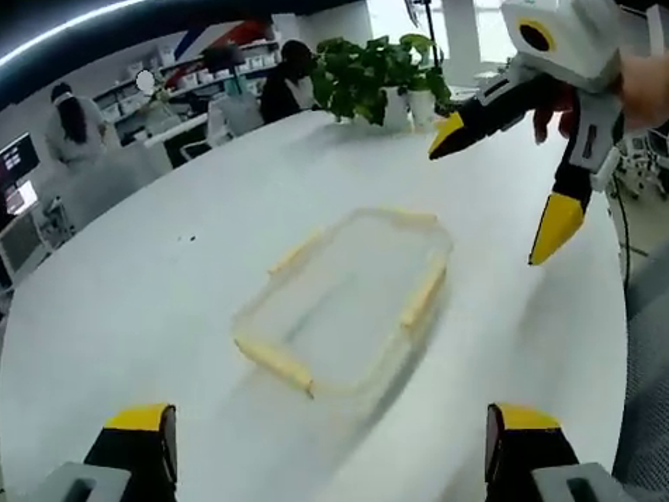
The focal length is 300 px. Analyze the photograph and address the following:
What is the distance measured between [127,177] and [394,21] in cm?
554.9

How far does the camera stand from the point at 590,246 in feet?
0.901

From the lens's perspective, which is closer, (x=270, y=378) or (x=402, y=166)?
(x=270, y=378)

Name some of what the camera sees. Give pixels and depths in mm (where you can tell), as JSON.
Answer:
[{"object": "white table", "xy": [184, 280], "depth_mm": 366}, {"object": "container", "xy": [346, 297]}]

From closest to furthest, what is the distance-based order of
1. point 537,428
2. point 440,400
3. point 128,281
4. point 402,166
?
point 537,428 < point 440,400 < point 128,281 < point 402,166

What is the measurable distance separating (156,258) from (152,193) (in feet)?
1.539

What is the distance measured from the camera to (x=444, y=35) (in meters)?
4.087

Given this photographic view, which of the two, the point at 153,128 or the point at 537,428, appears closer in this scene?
the point at 537,428

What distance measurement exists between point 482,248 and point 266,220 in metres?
0.313

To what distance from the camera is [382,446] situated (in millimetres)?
168

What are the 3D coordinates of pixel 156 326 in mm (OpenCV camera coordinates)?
(-214, 87, 303)

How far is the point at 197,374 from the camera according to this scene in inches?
9.52

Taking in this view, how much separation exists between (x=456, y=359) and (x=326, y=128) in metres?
0.845

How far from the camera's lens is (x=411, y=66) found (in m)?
0.652

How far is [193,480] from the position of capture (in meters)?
0.157

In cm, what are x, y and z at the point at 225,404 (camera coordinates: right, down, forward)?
(-9.2, 12.6, 21.3)

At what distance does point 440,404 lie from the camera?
0.605 ft

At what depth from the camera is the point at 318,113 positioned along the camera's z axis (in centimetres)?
120.3
